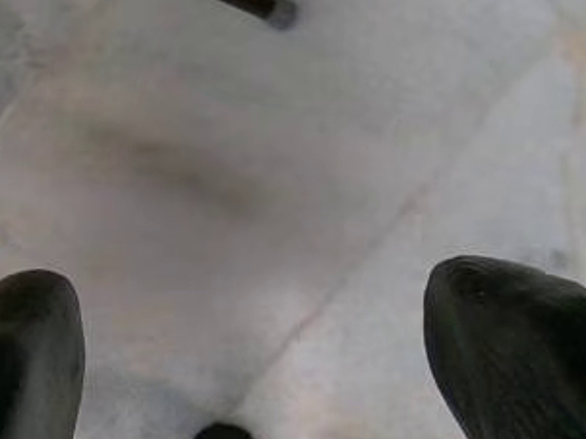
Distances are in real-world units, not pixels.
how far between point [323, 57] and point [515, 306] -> 631 mm
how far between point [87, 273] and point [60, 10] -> 239 mm
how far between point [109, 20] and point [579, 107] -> 411 mm
